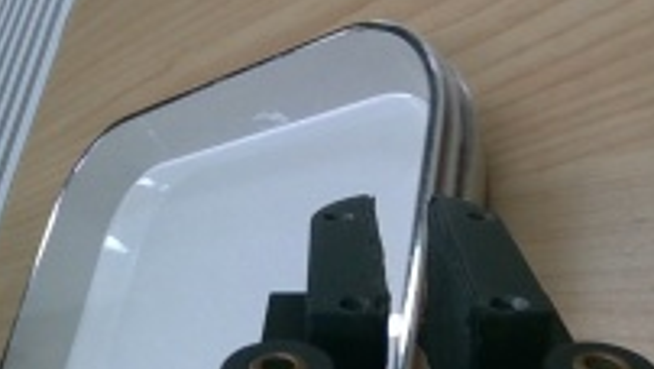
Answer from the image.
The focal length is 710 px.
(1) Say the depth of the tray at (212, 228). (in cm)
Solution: 20.7
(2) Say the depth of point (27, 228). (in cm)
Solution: 32.6
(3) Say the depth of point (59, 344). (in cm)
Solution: 21.8
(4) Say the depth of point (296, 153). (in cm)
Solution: 19.3
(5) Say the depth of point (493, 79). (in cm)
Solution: 16.9
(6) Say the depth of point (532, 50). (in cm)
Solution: 16.5
